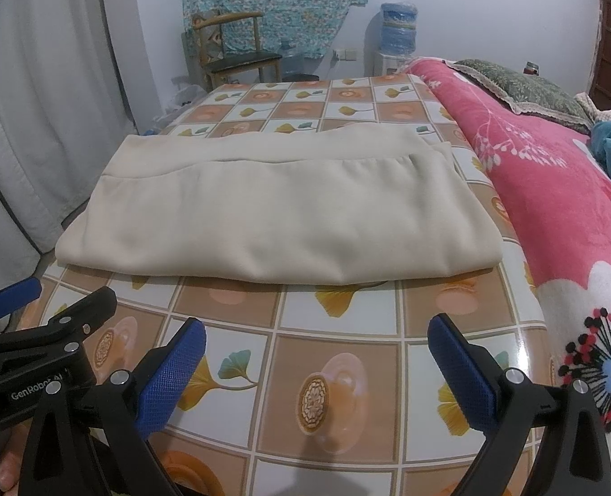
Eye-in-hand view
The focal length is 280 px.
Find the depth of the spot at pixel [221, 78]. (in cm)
123.9 cm

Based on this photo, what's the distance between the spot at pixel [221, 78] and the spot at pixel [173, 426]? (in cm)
154.6 cm

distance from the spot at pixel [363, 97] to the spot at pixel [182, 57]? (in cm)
185.3 cm

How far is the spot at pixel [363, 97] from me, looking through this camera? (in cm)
51.9 cm

